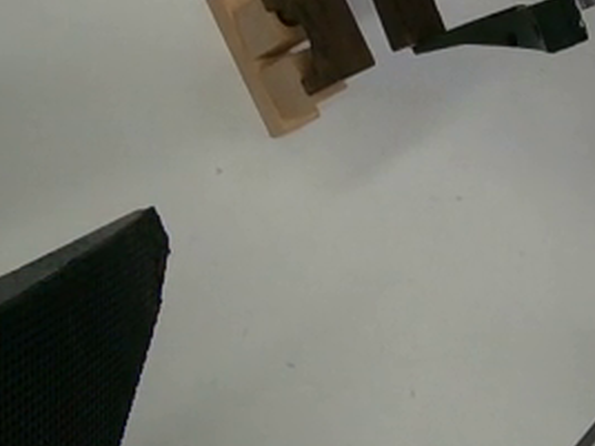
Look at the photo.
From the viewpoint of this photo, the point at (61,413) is 12.0 centimetres away.
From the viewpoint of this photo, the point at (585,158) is 68.6 centimetres away.
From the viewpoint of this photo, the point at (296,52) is 47.3 centimetres away.
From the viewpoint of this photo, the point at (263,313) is 48.4 centimetres away.
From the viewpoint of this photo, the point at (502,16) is 35.6 centimetres away.
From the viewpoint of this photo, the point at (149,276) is 14.9 centimetres away.
